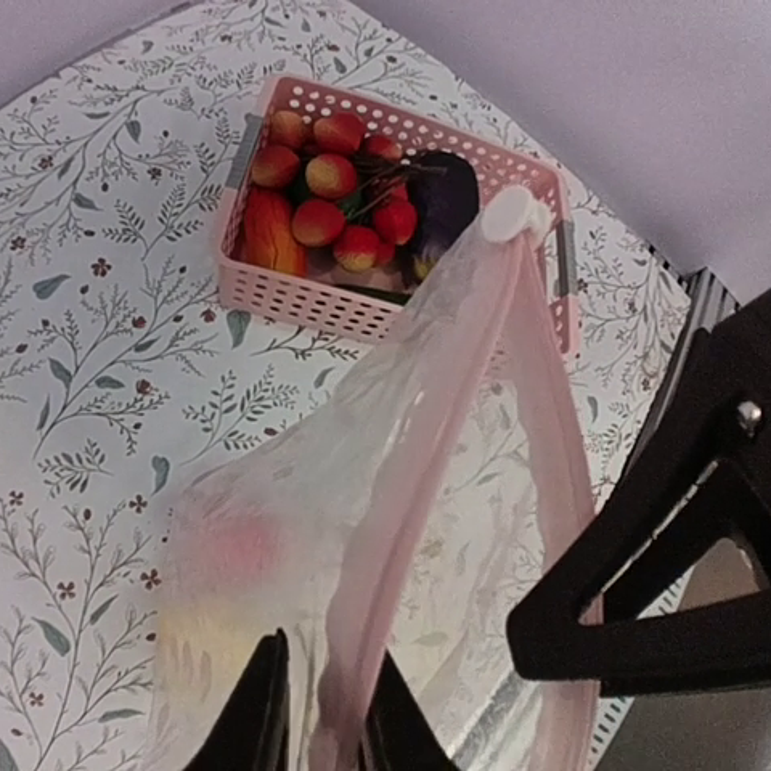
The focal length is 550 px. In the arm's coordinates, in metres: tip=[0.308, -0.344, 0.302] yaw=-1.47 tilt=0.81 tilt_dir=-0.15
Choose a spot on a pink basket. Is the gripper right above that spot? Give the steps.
Pink basket: at (312, 304)
Where the gripper would land: (215, 584)
Error right in the image: about 0.058 m
Error up in the image: about 0.200 m
Image right, in the arm's axes = (cos(yaw), sin(yaw)) = (cos(-1.47), sin(-1.47)) = (0.101, -0.995)
Image up, in the arm's axes = (-sin(yaw), cos(yaw)) = (0.995, 0.101)
Move = error right * image right + error up * image up = 0.058 * (0.101, -0.995) + 0.200 * (0.995, 0.101) = (0.205, -0.038) m
Target = tip + move = (0.308, -0.344) + (0.205, -0.038) = (0.513, -0.382) m
Distance to move = sqrt(0.205^2 + (-0.038)^2) = 0.208 m
Lined up (within 0.02 m)? 0.208 >= 0.02, so no
